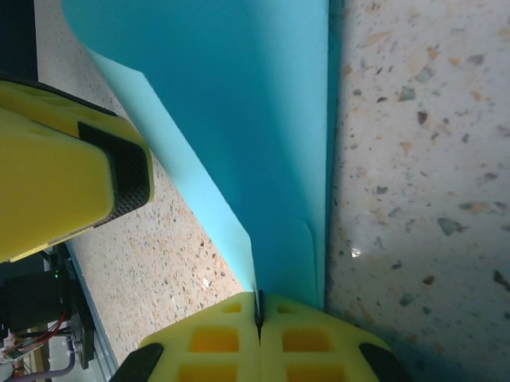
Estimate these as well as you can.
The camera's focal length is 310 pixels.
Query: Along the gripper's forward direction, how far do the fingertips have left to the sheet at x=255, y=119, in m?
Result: That'd be 0.017 meters.
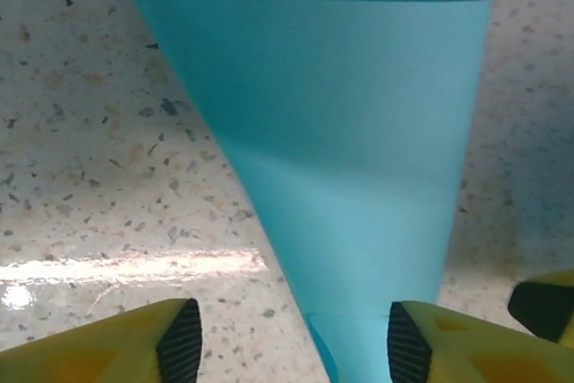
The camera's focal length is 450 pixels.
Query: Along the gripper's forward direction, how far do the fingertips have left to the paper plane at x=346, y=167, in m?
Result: That'd be 0.054 meters.
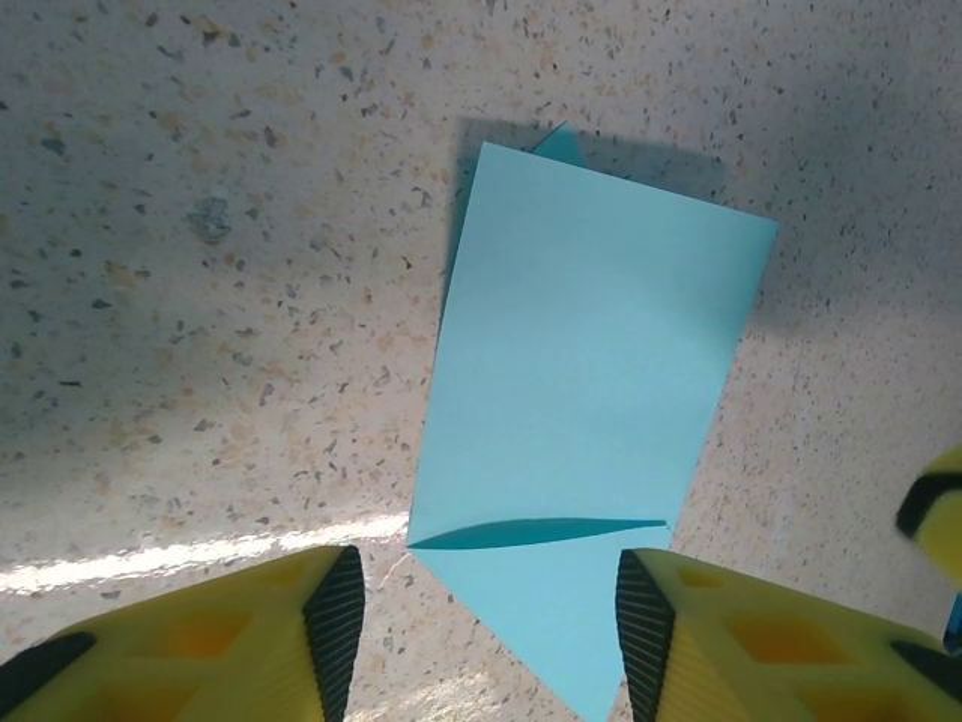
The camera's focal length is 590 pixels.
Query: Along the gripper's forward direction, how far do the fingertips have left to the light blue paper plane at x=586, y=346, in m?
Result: That'd be 0.084 meters.
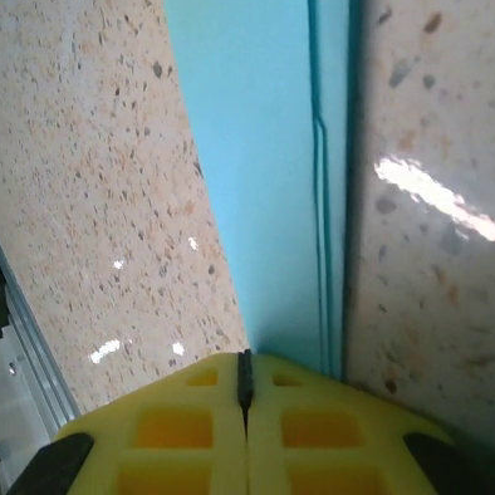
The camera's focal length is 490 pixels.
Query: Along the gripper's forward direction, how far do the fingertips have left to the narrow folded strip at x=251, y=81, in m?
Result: That'd be 0.009 meters.
